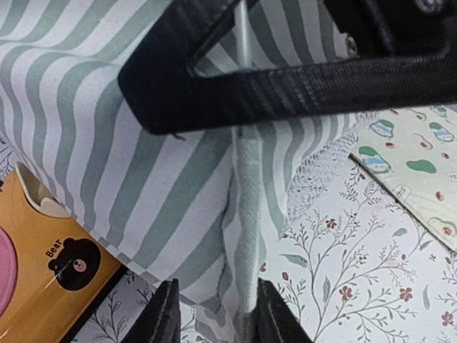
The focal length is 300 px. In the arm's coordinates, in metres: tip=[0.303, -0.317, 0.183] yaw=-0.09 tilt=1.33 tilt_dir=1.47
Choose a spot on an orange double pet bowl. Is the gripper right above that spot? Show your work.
Orange double pet bowl: at (17, 260)
Going straight down, the gripper lands at: (216, 293)
Gap right in the image: about -0.178 m
Gap up in the image: about 0.060 m
Image right, in the arm's axes = (cos(yaw), sin(yaw)) = (cos(-0.09), sin(-0.09)) = (0.996, -0.090)
Image up, in the arm's axes = (-sin(yaw), cos(yaw)) = (0.090, 0.996)
Move = gap right * image right + gap up * image up = -0.178 * (0.996, -0.090) + 0.060 * (0.090, 0.996) = (-0.172, 0.076) m
New position = tip + move = (0.303, -0.317) + (-0.172, 0.076) = (0.131, -0.241) m
Distance to move = sqrt((-0.172)^2 + 0.076^2) = 0.188 m
Lined up (within 0.02 m)? 0.188 >= 0.02, so no
